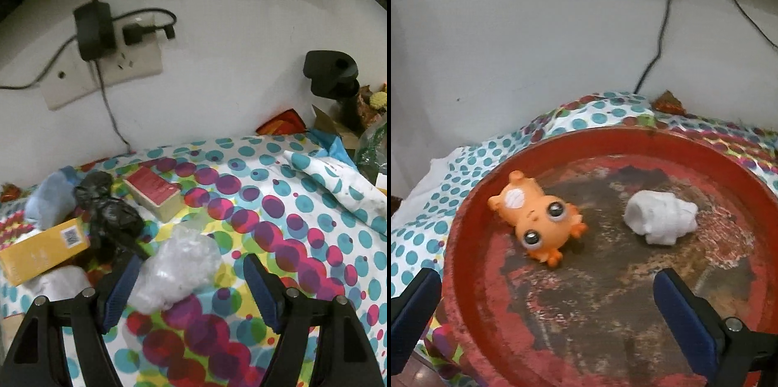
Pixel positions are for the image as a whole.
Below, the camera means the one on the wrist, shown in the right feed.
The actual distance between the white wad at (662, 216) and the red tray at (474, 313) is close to 0.171 meters.
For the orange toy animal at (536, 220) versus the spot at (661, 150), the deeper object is the spot at (661, 150).
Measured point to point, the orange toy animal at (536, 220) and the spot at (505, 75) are 0.438 meters apart.
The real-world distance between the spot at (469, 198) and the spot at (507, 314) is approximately 0.112 meters.
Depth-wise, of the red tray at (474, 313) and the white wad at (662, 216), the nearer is the red tray.
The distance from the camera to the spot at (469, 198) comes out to 0.221 meters.
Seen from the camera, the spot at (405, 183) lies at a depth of 0.911 meters.
